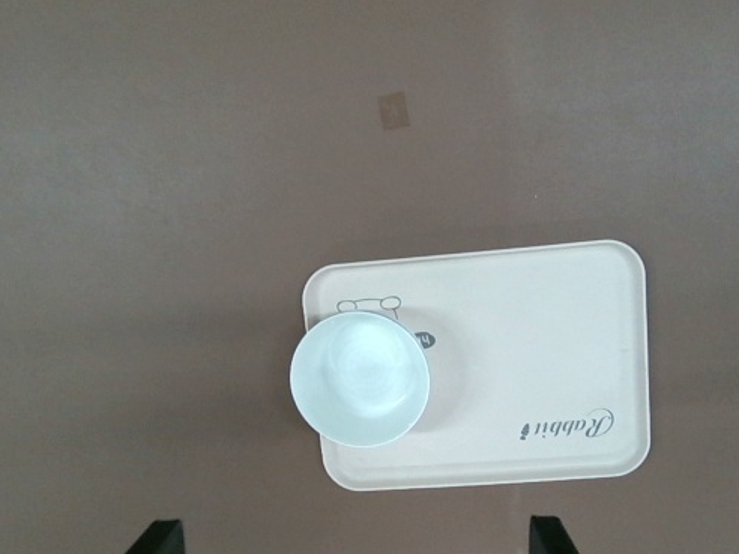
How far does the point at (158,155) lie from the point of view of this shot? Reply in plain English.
Looks like 55.4 centimeters.
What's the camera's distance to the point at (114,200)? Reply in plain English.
Maybe 56.4 centimeters.
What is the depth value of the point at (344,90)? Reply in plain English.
It's about 52.4 centimeters away.
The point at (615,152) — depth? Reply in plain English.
I'd estimate 49.8 centimeters.
